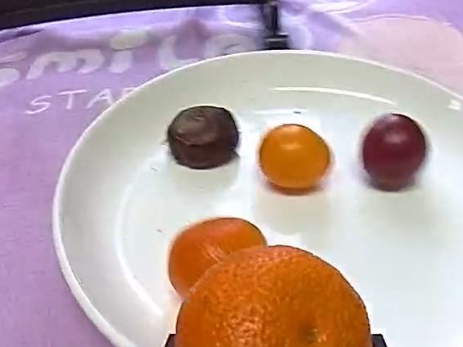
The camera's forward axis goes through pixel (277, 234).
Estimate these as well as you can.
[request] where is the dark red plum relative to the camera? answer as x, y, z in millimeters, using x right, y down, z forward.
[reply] (63, -38, 257)
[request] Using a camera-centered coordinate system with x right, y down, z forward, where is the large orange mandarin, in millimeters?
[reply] (0, 24, 96)
